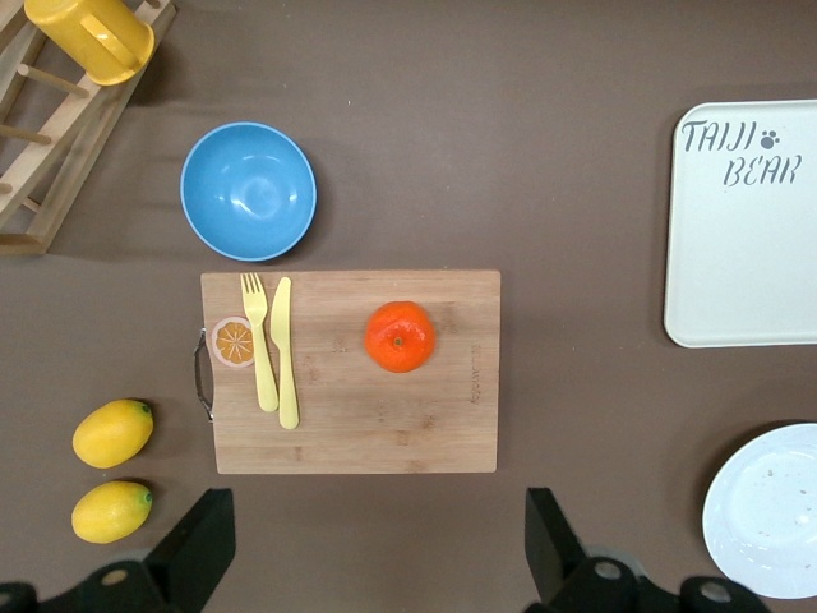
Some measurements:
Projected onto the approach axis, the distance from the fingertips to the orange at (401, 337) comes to 0.328 m.
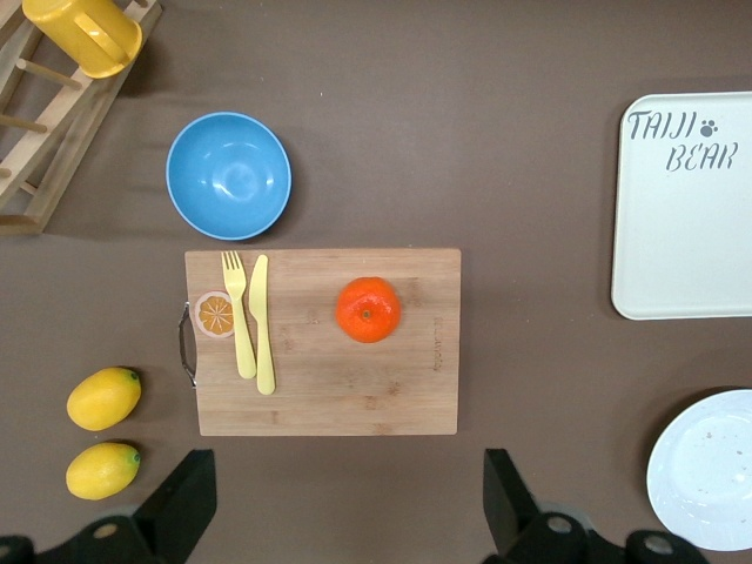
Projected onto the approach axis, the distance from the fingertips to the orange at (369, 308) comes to 0.327 m.
